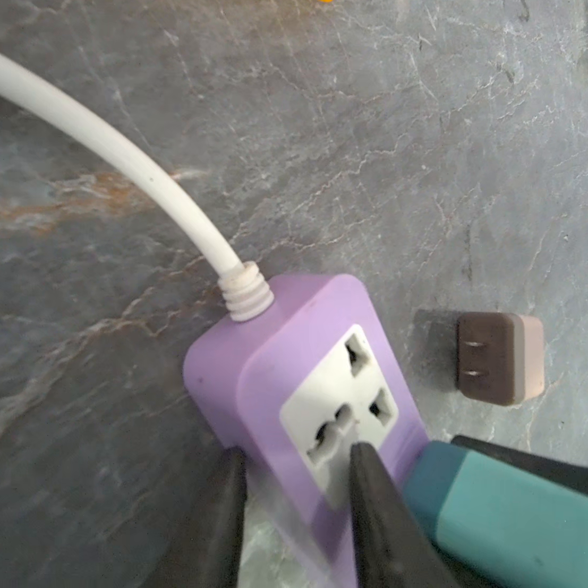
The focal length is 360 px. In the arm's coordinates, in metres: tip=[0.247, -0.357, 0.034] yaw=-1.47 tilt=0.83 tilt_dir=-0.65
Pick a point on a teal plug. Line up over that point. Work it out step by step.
Teal plug: at (506, 519)
Going straight down, the gripper lands at: (287, 471)
Offset right in the image ≈ 0.038 m
Offset up in the image ≈ -0.008 m
Image right, in the arm's axes = (cos(yaw), sin(yaw)) = (cos(-1.47), sin(-1.47)) = (0.101, -0.995)
Image up, in the arm's axes = (-sin(yaw), cos(yaw)) = (0.995, 0.101)
Move = offset right * image right + offset up * image up = 0.038 * (0.101, -0.995) + (-0.008) * (0.995, 0.101) = (-0.004, -0.039) m
Target = tip + move = (0.247, -0.357) + (-0.004, -0.039) = (0.243, -0.396) m
Length of the move = sqrt((-0.004)^2 + (-0.039)^2) = 0.039 m
Lined up before moving (within 0.02 m)? 0.039 >= 0.02, so no
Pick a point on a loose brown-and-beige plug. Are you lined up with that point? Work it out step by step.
Loose brown-and-beige plug: at (499, 358)
Going straight down, the gripper lands at: (287, 471)
Offset right in the image ≈ 0.125 m
Offset up in the image ≈ 0.016 m
Image right, in the arm's axes = (cos(yaw), sin(yaw)) = (cos(-1.47), sin(-1.47)) = (0.101, -0.995)
Image up, in the arm's axes = (-sin(yaw), cos(yaw)) = (0.995, 0.101)
Move = offset right * image right + offset up * image up = 0.125 * (0.101, -0.995) + 0.016 * (0.995, 0.101) = (0.029, -0.123) m
Target = tip + move = (0.247, -0.357) + (0.029, -0.123) = (0.276, -0.480) m
Length of the move = sqrt(0.029^2 + (-0.123)^2) = 0.126 m
Lined up (within 0.02 m)? 0.126 >= 0.02, so no
